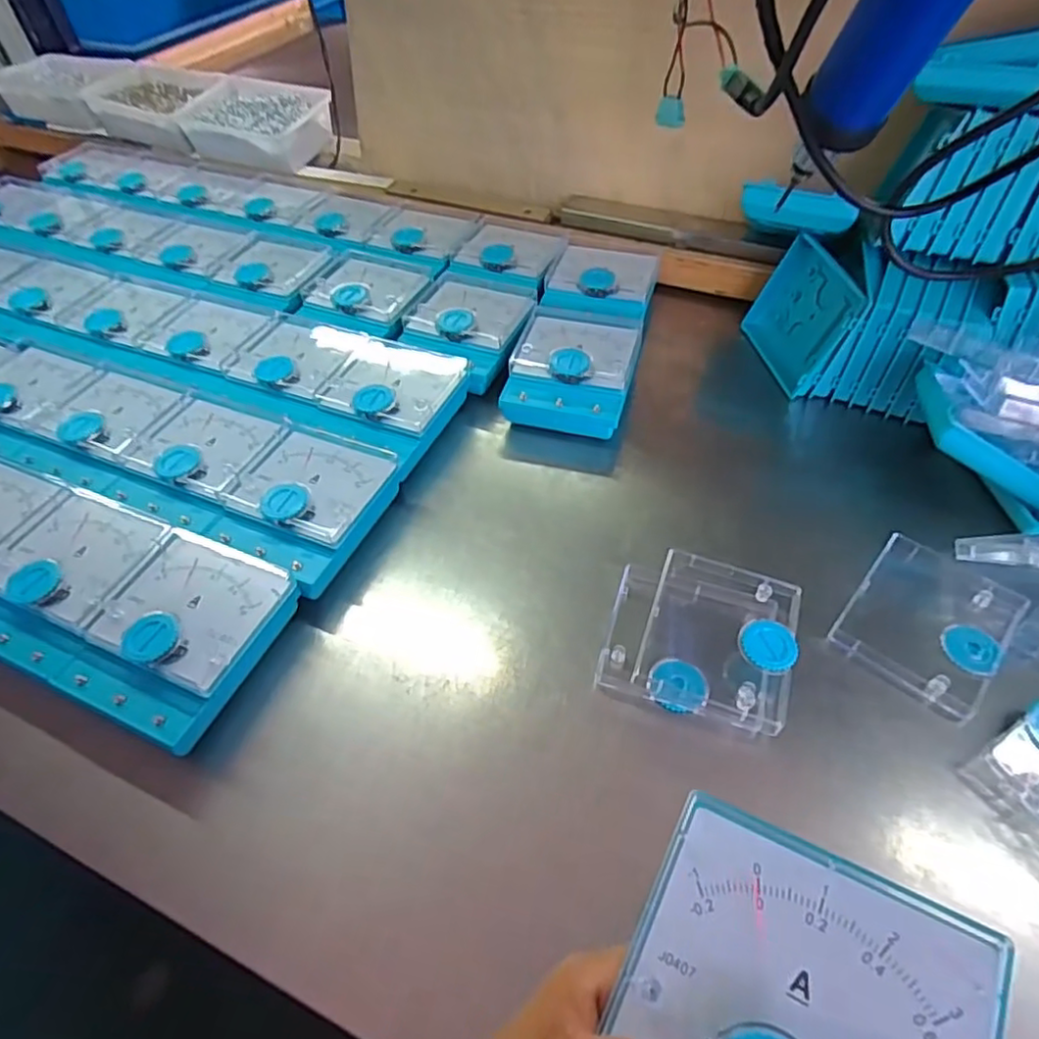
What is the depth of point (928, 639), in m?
0.398
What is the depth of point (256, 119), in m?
0.765
